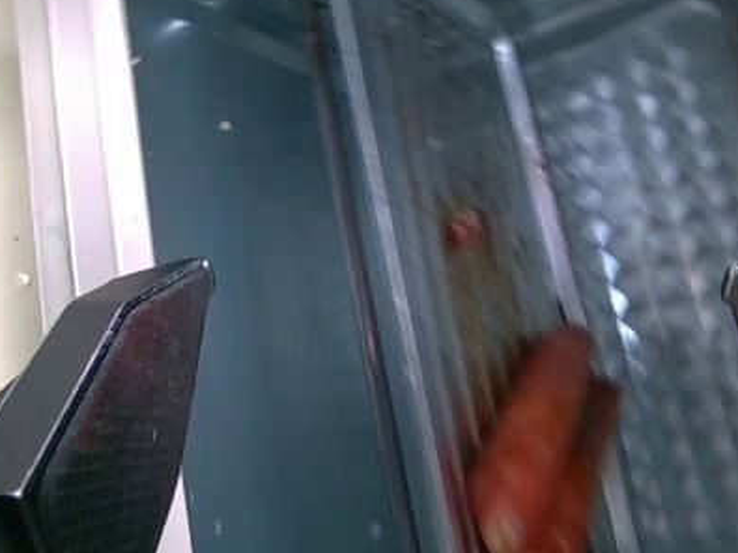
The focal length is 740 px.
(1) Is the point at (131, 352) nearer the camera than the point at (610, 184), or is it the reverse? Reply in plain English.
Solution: The point at (131, 352), by the look of it.
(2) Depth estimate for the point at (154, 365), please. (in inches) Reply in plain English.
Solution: The depth is 3.1 inches.
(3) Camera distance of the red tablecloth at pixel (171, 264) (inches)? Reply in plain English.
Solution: This image doesn't seem to have a red tablecloth in it.
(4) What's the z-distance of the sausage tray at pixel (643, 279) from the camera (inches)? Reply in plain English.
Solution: The camera is 14.0 inches from the sausage tray at pixel (643, 279).
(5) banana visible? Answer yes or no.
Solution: no
